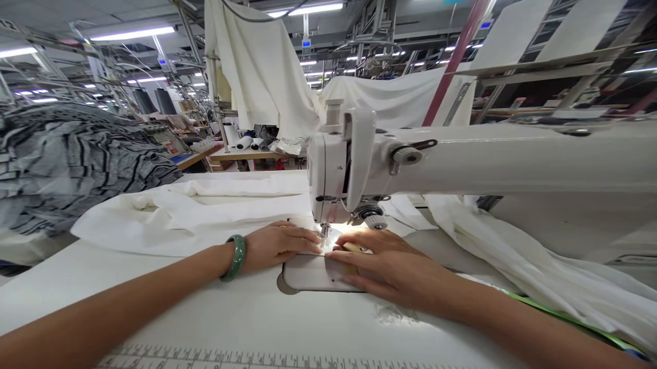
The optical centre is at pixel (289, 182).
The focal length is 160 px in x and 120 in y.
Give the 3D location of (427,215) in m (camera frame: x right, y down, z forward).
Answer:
(0.255, 0.082, 0.296)

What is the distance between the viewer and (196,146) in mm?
938

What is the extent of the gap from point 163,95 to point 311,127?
91.4 centimetres

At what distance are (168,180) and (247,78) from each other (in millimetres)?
620

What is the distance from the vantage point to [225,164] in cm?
265.2

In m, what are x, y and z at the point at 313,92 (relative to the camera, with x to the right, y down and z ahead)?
(0.114, -0.557, 0.745)

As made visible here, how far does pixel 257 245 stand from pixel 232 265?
39mm

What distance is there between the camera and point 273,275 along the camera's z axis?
0.22 m

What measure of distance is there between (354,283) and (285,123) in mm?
873

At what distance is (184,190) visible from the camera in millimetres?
415

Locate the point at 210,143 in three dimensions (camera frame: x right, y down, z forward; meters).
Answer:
(-0.508, -0.335, 1.034)

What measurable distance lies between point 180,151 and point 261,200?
867 mm

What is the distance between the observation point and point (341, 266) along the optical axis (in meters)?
0.22

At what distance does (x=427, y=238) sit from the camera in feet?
0.82

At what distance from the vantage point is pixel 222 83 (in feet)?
2.49

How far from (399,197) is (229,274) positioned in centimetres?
36.8

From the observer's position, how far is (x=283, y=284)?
20.4 centimetres

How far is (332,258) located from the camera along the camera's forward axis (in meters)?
0.22
